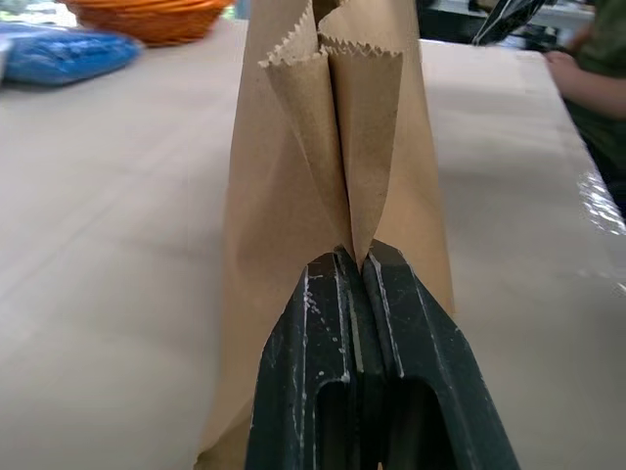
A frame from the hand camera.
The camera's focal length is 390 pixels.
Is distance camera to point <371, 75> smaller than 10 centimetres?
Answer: Yes
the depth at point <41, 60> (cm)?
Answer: It's 40.8 centimetres away.
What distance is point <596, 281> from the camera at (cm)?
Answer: I'd say 23.5 centimetres.
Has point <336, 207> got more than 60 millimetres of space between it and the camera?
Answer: Yes
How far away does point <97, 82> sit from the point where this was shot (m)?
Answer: About 0.466 metres.
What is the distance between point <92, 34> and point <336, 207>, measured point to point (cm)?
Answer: About 53.7 centimetres.
